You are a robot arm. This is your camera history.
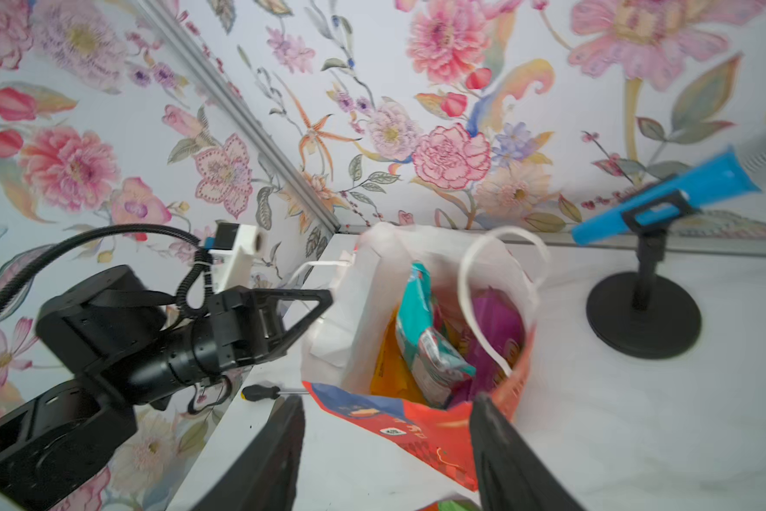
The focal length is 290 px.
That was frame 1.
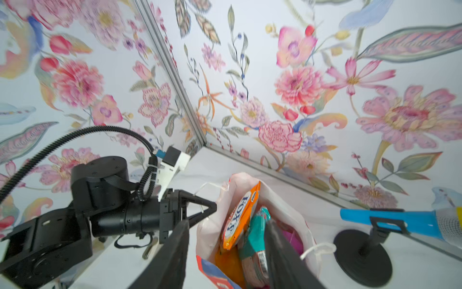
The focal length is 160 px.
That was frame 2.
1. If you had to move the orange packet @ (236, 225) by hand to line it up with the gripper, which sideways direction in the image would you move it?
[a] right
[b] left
b
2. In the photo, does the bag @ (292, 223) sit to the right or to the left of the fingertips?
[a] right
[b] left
a
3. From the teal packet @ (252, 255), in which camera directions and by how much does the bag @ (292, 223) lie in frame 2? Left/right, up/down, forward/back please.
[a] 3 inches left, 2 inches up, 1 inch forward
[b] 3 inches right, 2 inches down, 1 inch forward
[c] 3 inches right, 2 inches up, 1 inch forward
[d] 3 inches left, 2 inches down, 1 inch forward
c
